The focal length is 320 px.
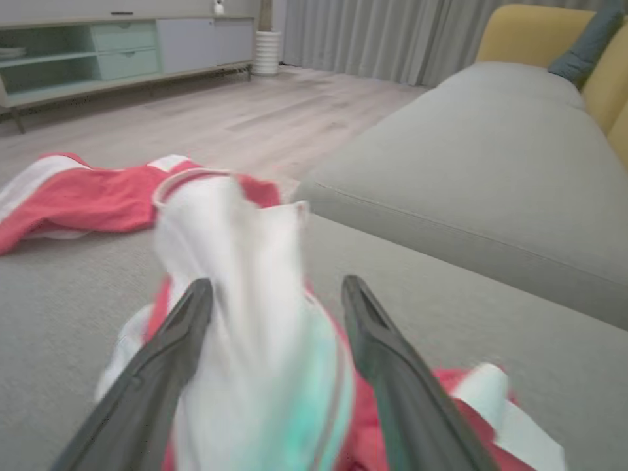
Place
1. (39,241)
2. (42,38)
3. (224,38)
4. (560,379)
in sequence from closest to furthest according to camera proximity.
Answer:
(560,379)
(39,241)
(42,38)
(224,38)

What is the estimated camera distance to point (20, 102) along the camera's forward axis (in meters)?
1.456

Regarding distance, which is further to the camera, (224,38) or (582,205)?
(224,38)

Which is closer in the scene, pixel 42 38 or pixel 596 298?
pixel 596 298

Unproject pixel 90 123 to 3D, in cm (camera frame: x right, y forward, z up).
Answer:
(-127.9, 174.0, 65.1)

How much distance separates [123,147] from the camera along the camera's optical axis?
1476 mm

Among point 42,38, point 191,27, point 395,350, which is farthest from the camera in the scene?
point 191,27

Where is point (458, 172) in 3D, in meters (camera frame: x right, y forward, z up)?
(0.229, 0.558, 0.100)

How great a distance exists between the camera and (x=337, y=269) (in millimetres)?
298

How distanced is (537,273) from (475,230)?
0.296 ft

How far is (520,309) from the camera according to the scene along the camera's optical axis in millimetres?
287

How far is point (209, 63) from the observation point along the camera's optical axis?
2498 millimetres

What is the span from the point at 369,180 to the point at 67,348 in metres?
0.464

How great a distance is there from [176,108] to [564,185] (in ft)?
7.066

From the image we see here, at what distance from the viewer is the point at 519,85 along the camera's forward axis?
4.687ft

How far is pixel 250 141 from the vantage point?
167.2 cm

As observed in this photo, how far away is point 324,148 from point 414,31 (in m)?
2.253

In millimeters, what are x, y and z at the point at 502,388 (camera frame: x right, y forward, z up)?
(84, 149, -69)

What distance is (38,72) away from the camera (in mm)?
1647

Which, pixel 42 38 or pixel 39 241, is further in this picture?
pixel 42 38

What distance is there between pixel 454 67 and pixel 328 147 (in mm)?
2196

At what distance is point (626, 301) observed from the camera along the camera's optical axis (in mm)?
414

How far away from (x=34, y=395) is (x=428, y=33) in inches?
145.63
